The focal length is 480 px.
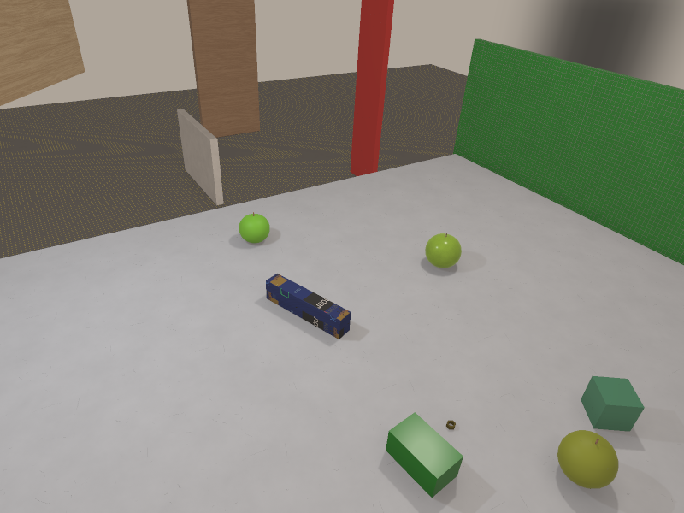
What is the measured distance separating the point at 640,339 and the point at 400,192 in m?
0.73

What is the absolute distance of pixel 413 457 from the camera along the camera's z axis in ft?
2.19

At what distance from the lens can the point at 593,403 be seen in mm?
776

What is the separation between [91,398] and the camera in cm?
77.0

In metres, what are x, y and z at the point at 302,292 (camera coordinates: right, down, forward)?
(-0.078, 0.071, 0.945)

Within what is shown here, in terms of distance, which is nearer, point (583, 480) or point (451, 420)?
point (583, 480)

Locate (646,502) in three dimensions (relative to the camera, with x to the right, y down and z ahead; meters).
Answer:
(0.425, 0.343, 0.673)

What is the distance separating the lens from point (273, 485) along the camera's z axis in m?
0.67

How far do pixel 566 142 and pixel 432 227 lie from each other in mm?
472

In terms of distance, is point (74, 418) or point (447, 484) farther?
point (74, 418)

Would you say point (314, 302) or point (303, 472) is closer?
point (303, 472)

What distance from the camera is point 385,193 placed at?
143.6 cm

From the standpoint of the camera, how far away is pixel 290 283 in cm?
96.8

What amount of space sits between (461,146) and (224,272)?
3.346 ft

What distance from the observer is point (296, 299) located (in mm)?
938

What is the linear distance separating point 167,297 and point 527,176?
1.12 meters

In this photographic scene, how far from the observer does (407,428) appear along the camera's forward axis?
2.292 ft
